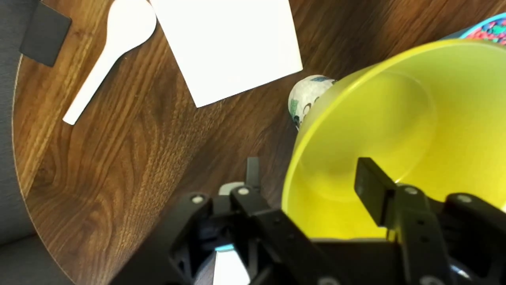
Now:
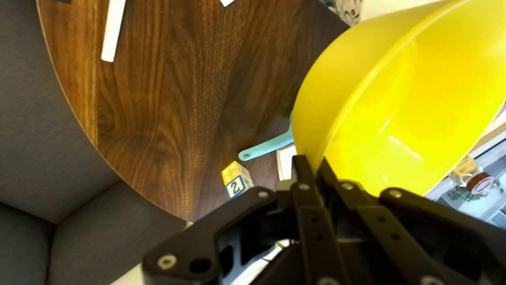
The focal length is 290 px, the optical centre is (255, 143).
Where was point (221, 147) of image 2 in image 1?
hidden
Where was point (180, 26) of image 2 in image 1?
[150, 112]
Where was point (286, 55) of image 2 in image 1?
[246, 163]
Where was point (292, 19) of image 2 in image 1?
[258, 134]
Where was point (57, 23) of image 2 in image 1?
[32, 78]
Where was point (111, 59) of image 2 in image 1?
[72, 122]
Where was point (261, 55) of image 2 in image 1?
[221, 156]
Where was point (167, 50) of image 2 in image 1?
[130, 128]
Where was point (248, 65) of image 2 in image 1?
[206, 162]
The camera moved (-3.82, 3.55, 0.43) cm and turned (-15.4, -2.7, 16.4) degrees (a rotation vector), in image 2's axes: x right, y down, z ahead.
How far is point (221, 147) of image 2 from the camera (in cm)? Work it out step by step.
In image 1: hidden, so can't triangulate
Estimated depth ≈ 40.8 cm
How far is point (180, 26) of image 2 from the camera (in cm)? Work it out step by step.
In image 1: (150, 112)
Lens distortion: small
Corrected for the turn = (150, 112) rotated by (15.4, 2.7, -16.4) degrees = (144, 62)
Disparity in x = 144 - 180 = -36 px
Pixels from centre = 144 - 255 = -111 px
Depth = (focal length × move right - pixels from centre × move ahead) / disparity = (290 × (-3.82) - (-111) × 0.43) / (-36) = (-1107.8 - (-47.73)) / (-36) = -1060.07 / (-36) = 29.4 cm
